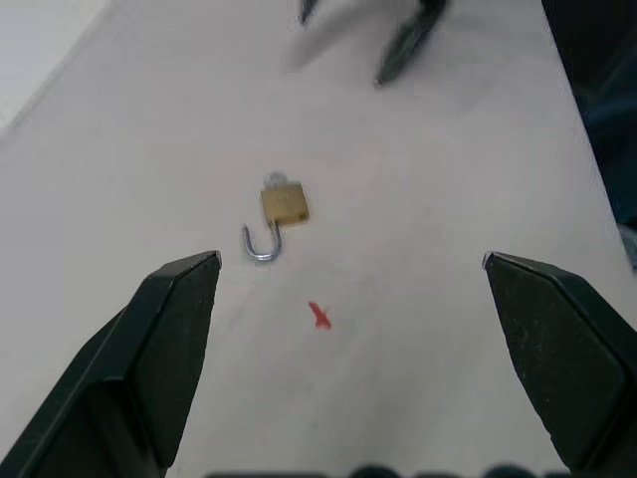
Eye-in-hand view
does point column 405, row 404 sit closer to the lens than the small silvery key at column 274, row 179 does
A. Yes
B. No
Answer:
A.
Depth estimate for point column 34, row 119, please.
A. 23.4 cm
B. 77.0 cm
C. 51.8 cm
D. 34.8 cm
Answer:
A.
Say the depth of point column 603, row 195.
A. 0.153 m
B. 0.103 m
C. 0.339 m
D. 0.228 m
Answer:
D.
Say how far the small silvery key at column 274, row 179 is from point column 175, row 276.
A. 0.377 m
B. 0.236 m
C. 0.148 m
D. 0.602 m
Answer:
C.
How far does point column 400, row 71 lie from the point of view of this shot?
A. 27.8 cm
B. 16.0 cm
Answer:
A.
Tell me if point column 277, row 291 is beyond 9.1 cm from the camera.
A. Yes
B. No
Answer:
A.
